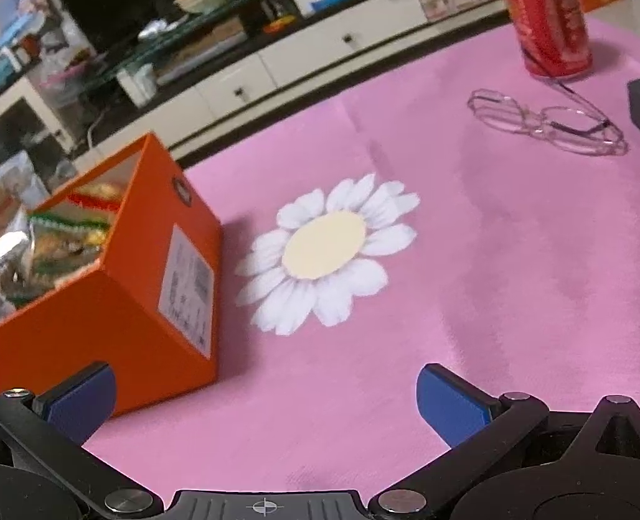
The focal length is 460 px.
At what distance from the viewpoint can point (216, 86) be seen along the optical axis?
1457 mm

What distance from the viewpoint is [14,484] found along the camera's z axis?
5.1 centimetres

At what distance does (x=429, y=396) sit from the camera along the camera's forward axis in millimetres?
123

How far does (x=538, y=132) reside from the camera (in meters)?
0.299

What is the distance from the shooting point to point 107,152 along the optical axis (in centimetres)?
153.9

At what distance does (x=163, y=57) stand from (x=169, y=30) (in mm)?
108

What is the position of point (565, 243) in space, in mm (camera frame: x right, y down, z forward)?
(134, -9, 228)

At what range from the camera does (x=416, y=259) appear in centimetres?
27.0

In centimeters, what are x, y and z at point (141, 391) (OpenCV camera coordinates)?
(-10.7, 8.1, 26.0)

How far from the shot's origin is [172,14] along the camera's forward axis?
151.1 centimetres

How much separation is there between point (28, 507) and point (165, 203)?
268mm

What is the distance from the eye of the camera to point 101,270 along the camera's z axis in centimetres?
20.3

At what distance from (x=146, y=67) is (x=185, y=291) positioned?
58.64 inches

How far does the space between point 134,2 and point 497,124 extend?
5.589 feet

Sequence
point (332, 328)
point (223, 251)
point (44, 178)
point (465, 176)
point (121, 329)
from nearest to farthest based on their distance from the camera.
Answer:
point (121, 329), point (332, 328), point (465, 176), point (223, 251), point (44, 178)

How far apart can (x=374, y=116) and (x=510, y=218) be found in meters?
0.204

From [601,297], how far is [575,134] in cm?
14.2

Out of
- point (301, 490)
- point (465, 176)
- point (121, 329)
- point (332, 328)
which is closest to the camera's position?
point (301, 490)

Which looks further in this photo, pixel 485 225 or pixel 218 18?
pixel 218 18

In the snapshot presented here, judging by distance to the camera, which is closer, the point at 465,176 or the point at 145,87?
the point at 465,176

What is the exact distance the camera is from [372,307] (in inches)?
10.13

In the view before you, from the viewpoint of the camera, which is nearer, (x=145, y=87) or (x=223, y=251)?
(x=223, y=251)

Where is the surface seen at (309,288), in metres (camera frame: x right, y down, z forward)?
(-0.007, 0.018, 0.290)
